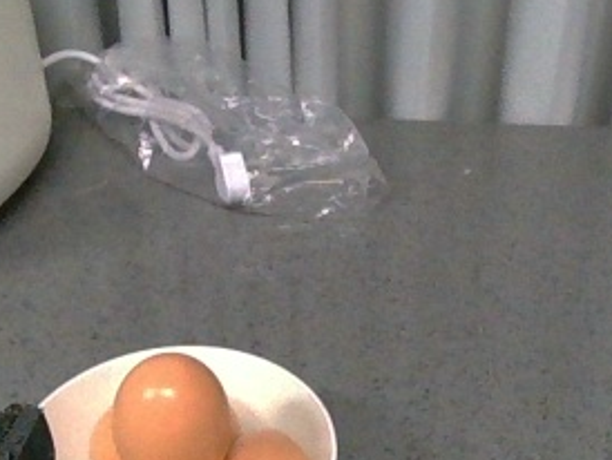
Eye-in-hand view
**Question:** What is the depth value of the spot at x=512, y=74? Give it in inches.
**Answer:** 28 inches.

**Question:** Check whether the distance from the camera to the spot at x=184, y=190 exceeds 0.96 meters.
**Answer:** Nope.

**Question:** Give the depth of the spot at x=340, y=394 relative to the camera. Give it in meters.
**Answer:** 0.42 meters.

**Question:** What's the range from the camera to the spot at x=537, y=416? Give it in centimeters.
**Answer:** 41 centimeters.

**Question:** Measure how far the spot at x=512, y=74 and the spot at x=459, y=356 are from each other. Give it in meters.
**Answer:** 0.34 meters.

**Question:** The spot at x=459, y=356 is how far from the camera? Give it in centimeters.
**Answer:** 45 centimeters.

